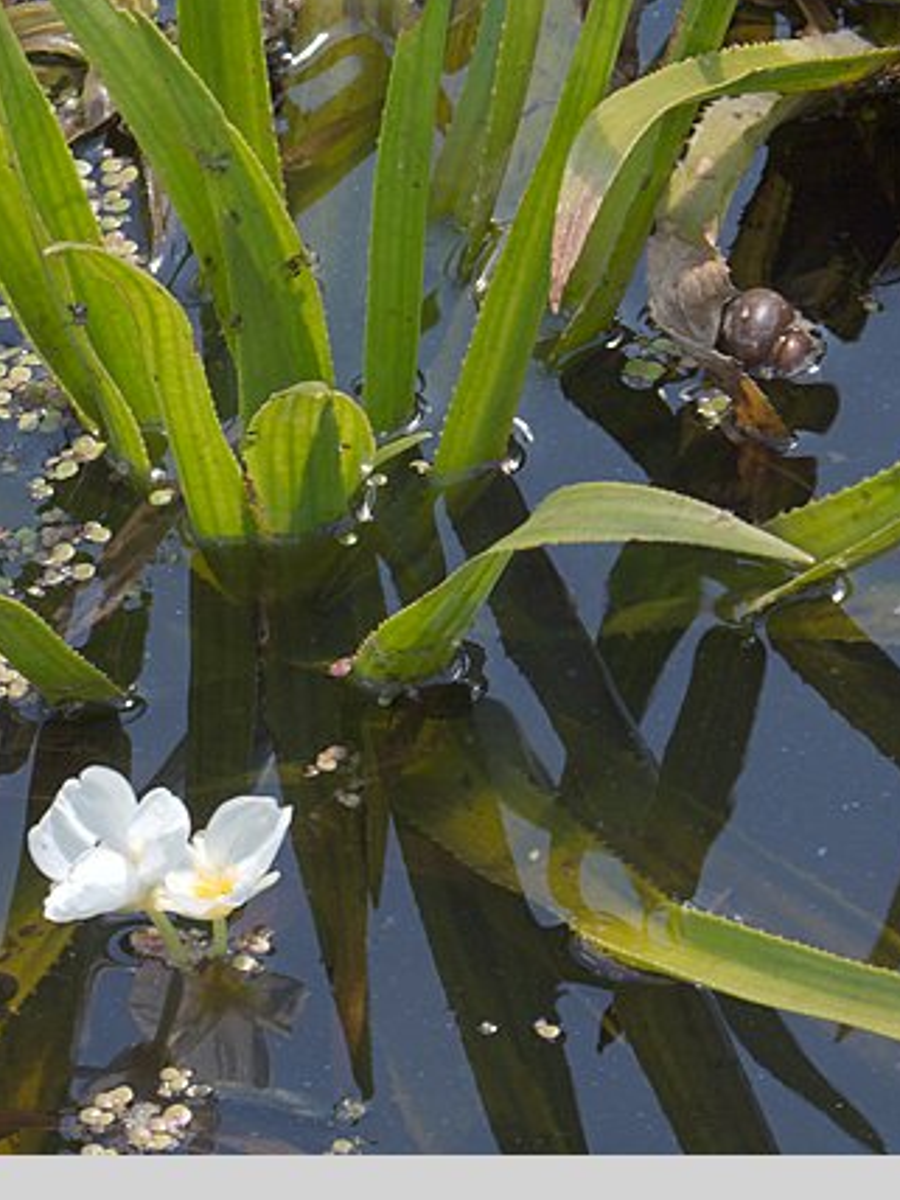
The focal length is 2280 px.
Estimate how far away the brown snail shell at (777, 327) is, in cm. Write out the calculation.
Endpoints: (715, 344), (825, 345)
True size ≈ 12.4 cm
Apparent size = √((825 - 715)² + (345 - 344)²) = 110 px
Distance from the camera = focal length × true size / apparent size = 2280 × 12.4 / 110 = 257.0 cm
